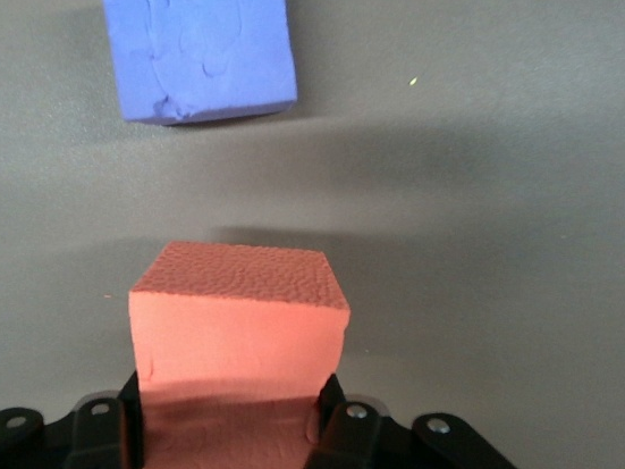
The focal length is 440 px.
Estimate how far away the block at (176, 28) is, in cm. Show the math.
Real size ≈ 5.9 cm
Edge pixels: (108, 37), (285, 16)
Size in pixels = sqrt((285 - 108)^2 + (37 - 16)^2) = 178 px
Distance = focal length * real size / size in pixels = 440 * 5.9 / 178 = 14.6 cm
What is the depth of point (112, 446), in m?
0.095
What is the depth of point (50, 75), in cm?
20.3
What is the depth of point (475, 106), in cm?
20.7
